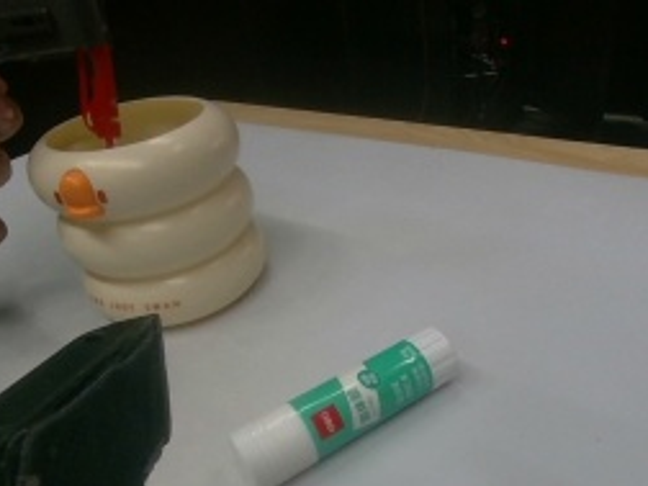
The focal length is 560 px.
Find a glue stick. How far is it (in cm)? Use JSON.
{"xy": [348, 405], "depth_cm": 21.4}
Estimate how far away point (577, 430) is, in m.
0.218
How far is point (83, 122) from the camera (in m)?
0.295
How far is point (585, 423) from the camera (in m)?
0.220
